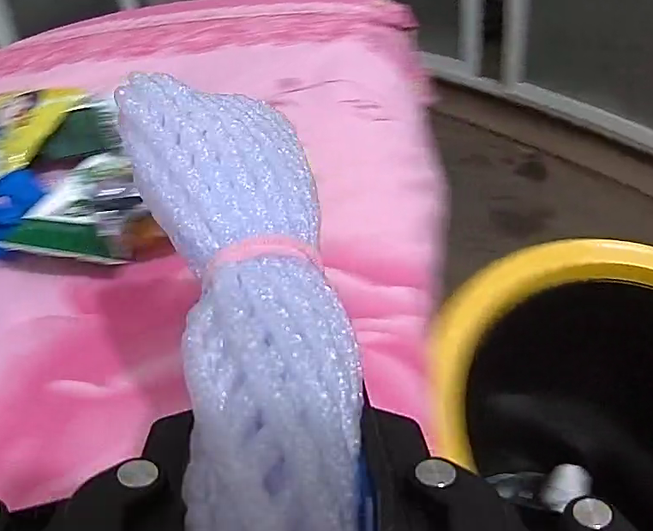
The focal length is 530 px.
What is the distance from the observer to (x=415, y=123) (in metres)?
0.467

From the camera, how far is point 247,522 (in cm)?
6.7

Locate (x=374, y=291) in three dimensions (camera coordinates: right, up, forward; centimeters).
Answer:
(2.3, -1.3, 25.8)

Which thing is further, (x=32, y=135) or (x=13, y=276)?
(x=32, y=135)

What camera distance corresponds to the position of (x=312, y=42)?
1.752 feet

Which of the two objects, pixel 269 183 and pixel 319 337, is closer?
pixel 319 337

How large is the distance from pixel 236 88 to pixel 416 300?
292 millimetres

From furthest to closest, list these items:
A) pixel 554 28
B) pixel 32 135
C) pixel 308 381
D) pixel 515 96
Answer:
pixel 515 96
pixel 554 28
pixel 32 135
pixel 308 381

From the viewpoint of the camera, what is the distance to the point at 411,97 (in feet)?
1.679

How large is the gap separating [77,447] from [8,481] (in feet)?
0.120

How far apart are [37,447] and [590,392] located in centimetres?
38.6

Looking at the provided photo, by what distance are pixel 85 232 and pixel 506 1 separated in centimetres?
122.0

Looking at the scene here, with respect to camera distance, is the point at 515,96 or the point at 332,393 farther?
the point at 515,96

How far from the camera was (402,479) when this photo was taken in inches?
3.22

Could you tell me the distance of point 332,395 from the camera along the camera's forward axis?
0.084 meters

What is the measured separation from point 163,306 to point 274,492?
7.98 inches

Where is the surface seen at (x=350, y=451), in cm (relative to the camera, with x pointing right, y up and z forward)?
(0.4, -3.0, 8.1)

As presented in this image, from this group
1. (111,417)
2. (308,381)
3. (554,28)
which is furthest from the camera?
(554,28)

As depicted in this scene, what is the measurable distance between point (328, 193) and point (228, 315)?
0.241 meters

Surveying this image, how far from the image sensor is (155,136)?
0.408 feet

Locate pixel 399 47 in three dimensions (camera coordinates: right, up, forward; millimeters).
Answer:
(98, 279, 635)

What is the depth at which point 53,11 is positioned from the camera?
1.385m

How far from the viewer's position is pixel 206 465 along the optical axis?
7.3 cm
